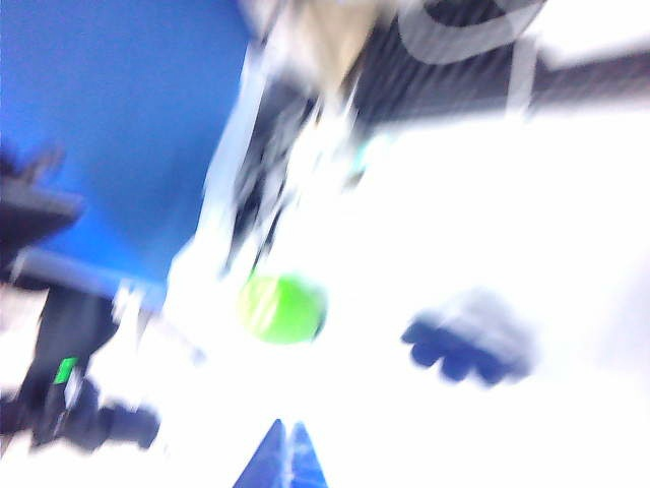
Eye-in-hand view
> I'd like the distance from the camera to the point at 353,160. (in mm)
Approx. 462 millimeters.
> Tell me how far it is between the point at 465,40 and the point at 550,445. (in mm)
Approx. 318 millimeters.
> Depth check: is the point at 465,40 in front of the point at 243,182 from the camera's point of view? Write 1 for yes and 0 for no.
1
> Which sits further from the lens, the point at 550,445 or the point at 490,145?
The point at 490,145.
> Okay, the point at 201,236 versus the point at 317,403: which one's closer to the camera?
The point at 317,403.
